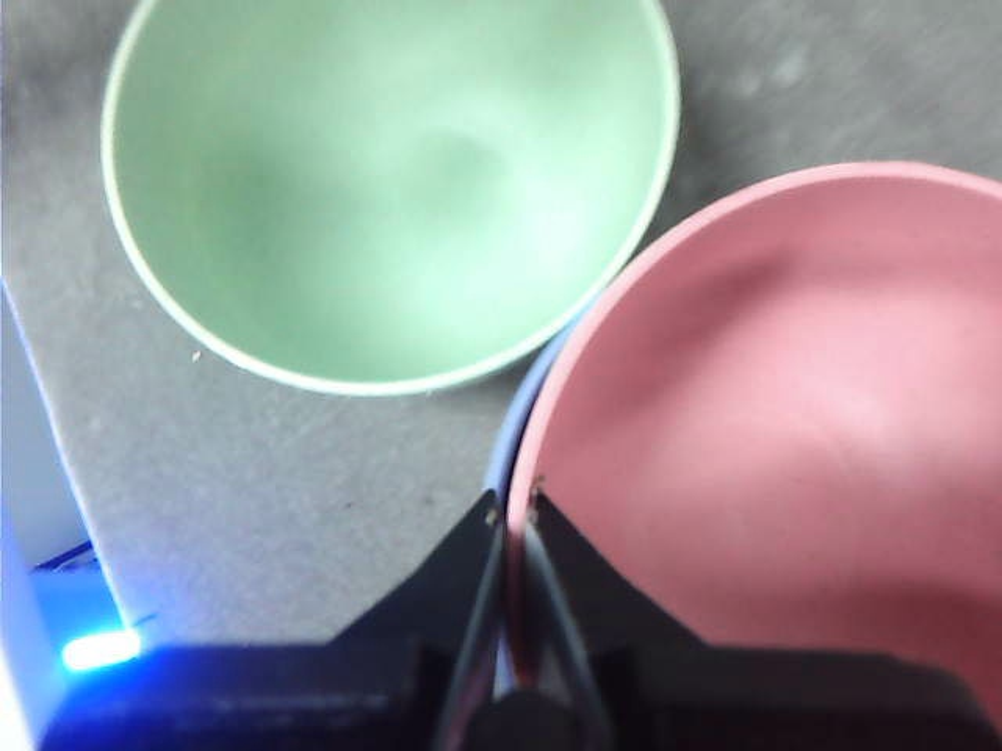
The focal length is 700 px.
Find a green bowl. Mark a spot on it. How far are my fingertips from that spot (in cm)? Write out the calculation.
Where the fingertips would meet: at (513, 509), depth ~ 13.4 cm
Green bowl: at (373, 196), depth ~ 25.0 cm
Forward = object depth - fingertip depth = 25.0 - 13.4 = 11.6 cm
Right of the fingertips ~ -4.9 cm
Down from the fingertips ~ -8.9 cm
Total distance = sqrt(forward**2 + right**2 + down**2) = sqrt(11.6**2 + (-4.9)**2 + (-8.9)**2) = 15.4 cm
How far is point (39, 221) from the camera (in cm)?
26.0
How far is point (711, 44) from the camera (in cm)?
25.2
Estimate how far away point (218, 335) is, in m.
0.172
